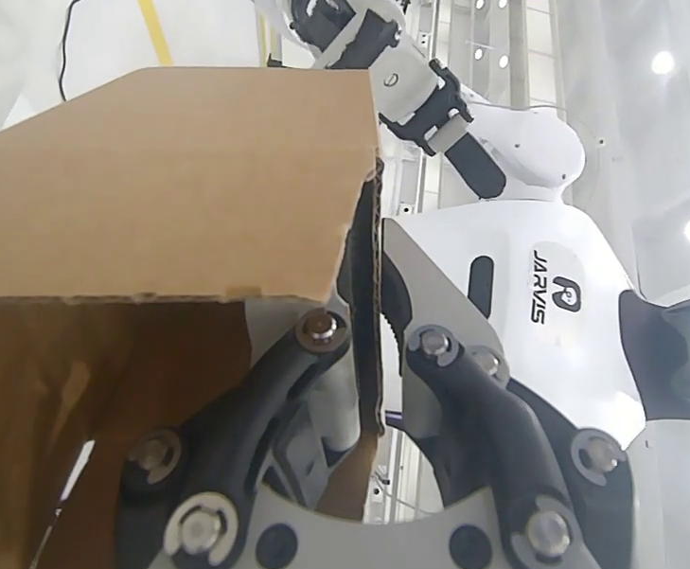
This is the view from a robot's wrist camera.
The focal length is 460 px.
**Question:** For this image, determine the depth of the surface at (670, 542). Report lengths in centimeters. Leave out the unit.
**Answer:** 397.1

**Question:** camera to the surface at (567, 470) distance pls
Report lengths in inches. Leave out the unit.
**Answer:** 2.8

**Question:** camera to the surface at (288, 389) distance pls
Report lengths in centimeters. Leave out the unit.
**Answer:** 8.7

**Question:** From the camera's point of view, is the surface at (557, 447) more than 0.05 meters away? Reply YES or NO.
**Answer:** YES.

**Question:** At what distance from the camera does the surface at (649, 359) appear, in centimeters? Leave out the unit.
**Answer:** 45.9

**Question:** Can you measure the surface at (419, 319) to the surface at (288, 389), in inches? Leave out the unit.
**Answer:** 1.2

